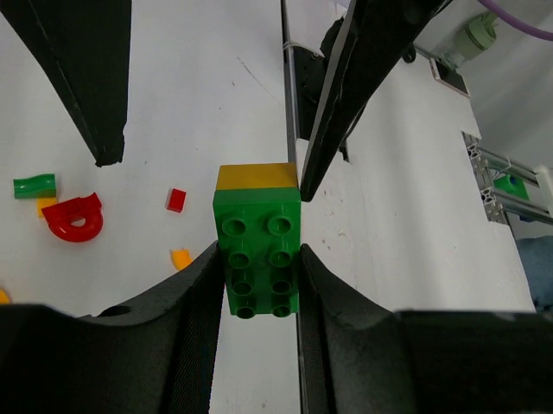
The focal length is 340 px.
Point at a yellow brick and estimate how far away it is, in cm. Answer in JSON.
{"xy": [244, 176], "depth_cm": 13.3}
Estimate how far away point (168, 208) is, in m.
0.379
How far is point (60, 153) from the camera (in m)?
0.344
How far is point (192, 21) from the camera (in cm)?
50.8
